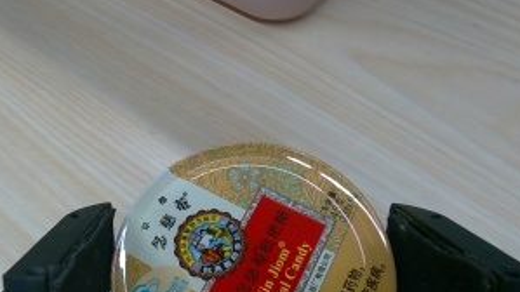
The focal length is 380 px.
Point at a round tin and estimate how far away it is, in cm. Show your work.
Pixel: (254, 266)
Edge pixels: (113, 276), (393, 276)
Size in the image = 393 - 113 = 280 px
Real size ≈ 5.9 cm
Distance from the camera = focal length * real size / size in the image = 380 * 5.9 / 280 = 8.0 cm
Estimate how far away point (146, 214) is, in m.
0.086
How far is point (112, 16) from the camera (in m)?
0.169
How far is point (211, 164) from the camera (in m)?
0.090
